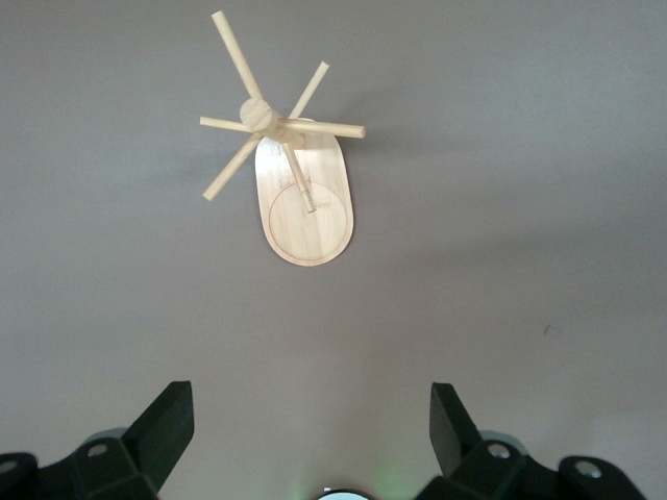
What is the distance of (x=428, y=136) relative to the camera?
59.2cm

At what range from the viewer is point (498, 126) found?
58.9 centimetres

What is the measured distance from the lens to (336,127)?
325 mm

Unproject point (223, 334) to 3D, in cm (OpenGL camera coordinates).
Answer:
(-18.4, -13.1, -65.6)

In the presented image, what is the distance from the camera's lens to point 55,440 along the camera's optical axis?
69.7 centimetres

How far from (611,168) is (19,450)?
107.8cm

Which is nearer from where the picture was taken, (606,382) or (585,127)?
(585,127)

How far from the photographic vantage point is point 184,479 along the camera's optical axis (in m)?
0.712

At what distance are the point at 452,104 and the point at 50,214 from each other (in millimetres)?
630

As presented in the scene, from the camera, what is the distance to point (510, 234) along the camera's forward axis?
62.0 cm

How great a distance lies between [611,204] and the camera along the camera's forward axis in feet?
2.001

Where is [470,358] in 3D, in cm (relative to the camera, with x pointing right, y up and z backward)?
(22.0, -17.2, -66.2)

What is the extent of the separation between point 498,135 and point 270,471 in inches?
26.40

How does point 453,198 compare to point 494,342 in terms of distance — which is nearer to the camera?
point 453,198

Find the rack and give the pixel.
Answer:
(302,198)

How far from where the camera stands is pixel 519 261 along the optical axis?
0.628m

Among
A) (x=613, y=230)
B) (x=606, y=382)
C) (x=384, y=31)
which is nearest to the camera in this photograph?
(x=384, y=31)

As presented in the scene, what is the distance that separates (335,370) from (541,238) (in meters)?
0.388
